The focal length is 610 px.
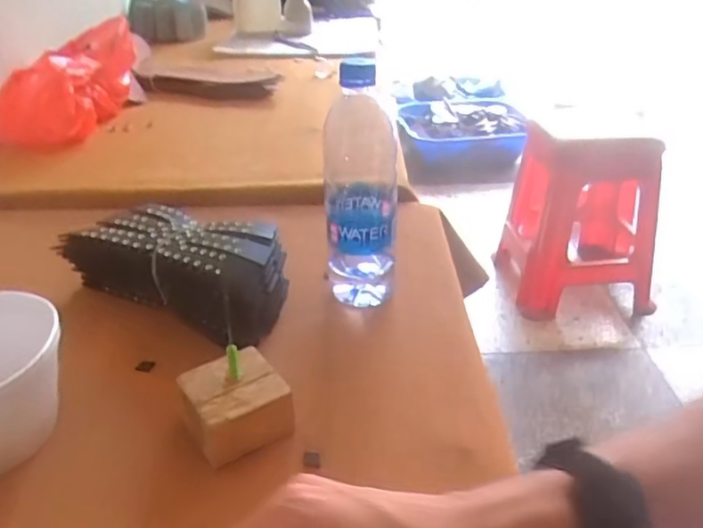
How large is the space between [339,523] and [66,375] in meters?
0.351

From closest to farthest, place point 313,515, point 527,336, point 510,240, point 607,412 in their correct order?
point 313,515 → point 607,412 → point 527,336 → point 510,240

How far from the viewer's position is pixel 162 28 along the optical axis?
1.650 metres

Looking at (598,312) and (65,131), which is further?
(598,312)

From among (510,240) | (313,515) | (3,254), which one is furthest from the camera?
(510,240)

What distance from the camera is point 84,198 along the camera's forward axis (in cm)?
82.0

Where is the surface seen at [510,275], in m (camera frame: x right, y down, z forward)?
(0.554, 0.039, 2.122)

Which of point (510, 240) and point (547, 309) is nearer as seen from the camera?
point (547, 309)

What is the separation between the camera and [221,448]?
1.340 feet

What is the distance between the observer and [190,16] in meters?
1.703

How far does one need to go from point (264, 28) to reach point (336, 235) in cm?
135.0

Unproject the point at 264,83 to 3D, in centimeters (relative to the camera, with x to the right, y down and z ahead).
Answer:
(-16.8, -34.8, 118.6)

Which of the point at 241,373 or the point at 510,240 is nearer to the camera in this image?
the point at 241,373

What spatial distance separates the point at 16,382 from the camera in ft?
1.266

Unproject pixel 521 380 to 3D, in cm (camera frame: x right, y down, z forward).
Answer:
(44.5, 30.4, 158.9)

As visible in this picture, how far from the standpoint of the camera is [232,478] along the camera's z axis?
41.1 cm

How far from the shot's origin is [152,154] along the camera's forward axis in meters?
0.906

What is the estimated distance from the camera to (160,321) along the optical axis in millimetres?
557

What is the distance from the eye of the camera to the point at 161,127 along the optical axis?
1.019m

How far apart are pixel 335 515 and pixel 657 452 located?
0.542 feet

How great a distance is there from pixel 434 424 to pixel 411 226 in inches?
13.52

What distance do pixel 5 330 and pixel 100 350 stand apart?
0.291ft

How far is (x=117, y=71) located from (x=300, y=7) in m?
0.776
